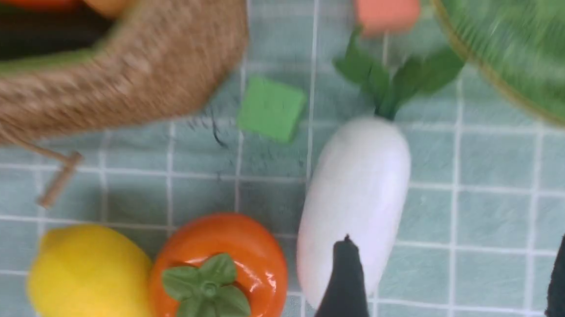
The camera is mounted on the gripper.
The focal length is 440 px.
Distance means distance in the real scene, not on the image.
Operator: Please give distance of the spot at (328,267) from the spot at (482,301).
Robot: 11.3 centimeters
Operator: Please give distance of the spot at (101,281) from the spot at (208,273).
Robot: 6.7 centimeters
Operator: Please give distance of the spot at (263,315) from the spot at (459,65).
Robot: 19.9 centimeters
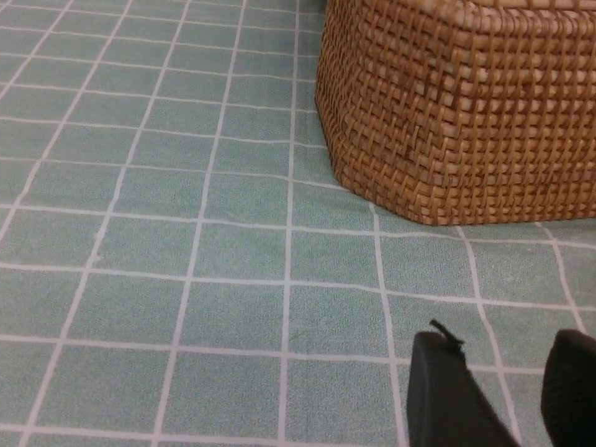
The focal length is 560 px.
Operator: Please give distance of the spot at (452,370) from the spot at (64,173).
Robot: 28.6 centimeters
Operator: Please give distance of the spot at (126,238) from the spot at (83,109).
Robot: 13.5 centimeters
Operator: Please give distance of the spot at (523,383) from the spot at (354,81).
Robot: 16.9 centimeters
